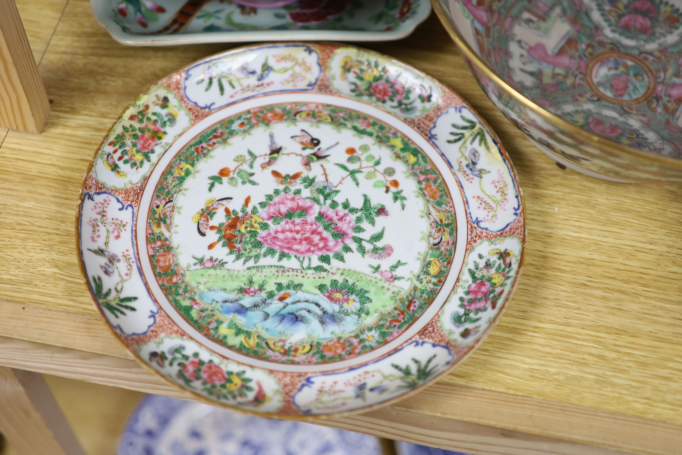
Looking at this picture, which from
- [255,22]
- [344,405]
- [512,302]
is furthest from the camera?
[255,22]

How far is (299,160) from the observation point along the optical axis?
1.95 ft

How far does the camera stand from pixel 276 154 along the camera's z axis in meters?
0.60

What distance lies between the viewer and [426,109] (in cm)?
61

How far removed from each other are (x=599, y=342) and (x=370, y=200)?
250 millimetres

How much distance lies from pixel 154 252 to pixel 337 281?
171 millimetres

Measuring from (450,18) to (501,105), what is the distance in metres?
0.10

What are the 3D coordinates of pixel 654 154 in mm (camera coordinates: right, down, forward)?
(230, -54, 418)

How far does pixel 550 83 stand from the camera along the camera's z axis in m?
0.59

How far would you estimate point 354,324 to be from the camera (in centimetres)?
50

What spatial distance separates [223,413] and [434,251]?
715 mm

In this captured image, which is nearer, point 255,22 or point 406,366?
point 406,366

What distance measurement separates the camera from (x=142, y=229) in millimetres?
538

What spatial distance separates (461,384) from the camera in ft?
1.65

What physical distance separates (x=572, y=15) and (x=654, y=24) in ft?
0.29

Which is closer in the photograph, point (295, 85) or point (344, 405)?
point (344, 405)

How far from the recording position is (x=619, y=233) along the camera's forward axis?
58 centimetres

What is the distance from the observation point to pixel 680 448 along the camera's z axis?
0.49 m

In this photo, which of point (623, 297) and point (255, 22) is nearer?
point (623, 297)

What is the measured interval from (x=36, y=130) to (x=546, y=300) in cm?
55

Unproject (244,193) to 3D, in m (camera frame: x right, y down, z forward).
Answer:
(-0.10, -0.03, 0.58)

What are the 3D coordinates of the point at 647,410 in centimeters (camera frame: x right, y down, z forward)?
(27, 16, 50)

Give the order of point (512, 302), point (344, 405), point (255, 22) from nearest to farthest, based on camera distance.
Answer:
point (344, 405) → point (512, 302) → point (255, 22)
